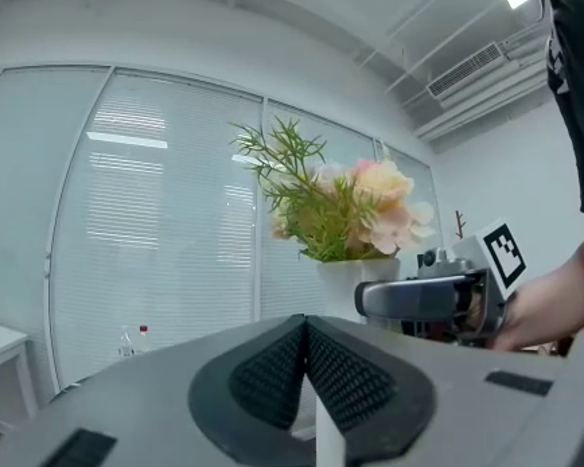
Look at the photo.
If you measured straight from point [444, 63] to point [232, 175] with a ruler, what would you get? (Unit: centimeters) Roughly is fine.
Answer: 291 centimeters
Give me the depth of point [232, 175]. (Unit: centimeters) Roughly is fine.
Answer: Roughly 118 centimeters from the viewpoint.
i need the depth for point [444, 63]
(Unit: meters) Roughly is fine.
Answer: It's about 1.64 meters away.
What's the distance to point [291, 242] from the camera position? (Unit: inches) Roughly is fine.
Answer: 50 inches.
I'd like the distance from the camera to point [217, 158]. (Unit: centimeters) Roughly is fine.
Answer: I'd say 115 centimeters.
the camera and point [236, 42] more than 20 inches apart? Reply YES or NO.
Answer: YES.
